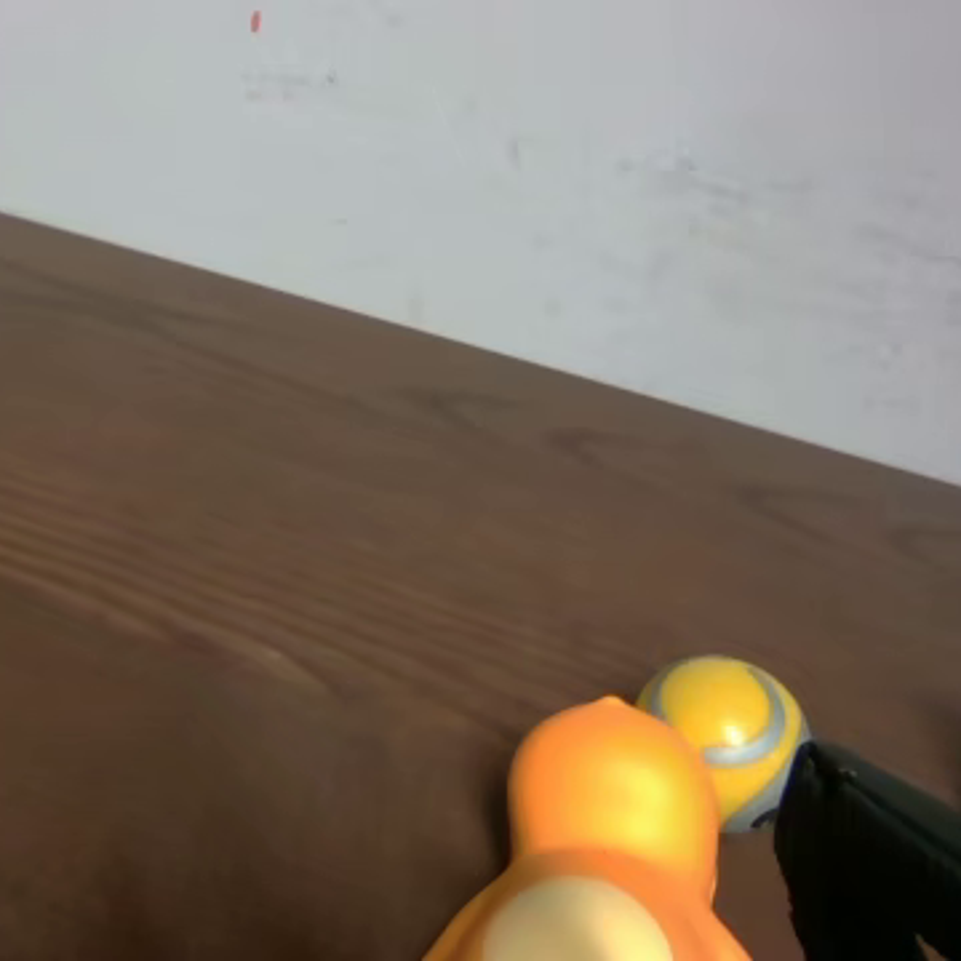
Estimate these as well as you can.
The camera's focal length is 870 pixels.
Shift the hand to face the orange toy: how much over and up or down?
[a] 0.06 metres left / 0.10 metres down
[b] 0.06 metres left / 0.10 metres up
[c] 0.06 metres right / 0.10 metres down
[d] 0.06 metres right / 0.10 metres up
c
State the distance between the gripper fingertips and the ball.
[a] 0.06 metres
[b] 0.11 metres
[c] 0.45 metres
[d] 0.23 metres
d
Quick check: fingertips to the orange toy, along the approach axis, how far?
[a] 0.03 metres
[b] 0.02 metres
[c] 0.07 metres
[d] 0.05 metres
c
